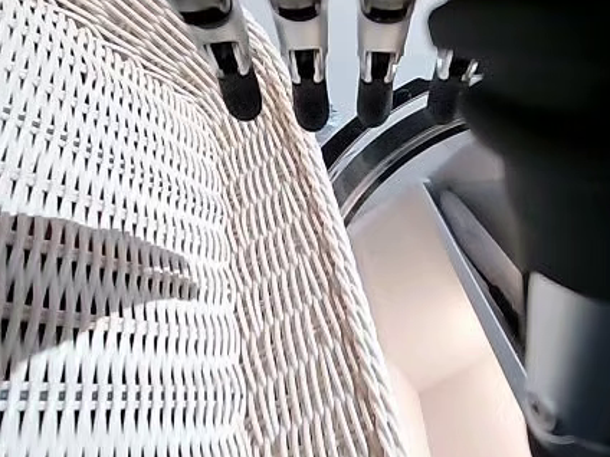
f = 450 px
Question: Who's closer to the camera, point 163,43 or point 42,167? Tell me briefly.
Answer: Point 42,167, I think.

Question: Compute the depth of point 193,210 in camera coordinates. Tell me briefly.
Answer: Somewhere near 25.6 cm.

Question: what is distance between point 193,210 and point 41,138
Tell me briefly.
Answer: roughly 8.0 cm

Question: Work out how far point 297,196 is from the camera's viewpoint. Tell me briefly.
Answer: Close to 26.9 cm.

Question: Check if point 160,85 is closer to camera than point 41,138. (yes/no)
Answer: No.

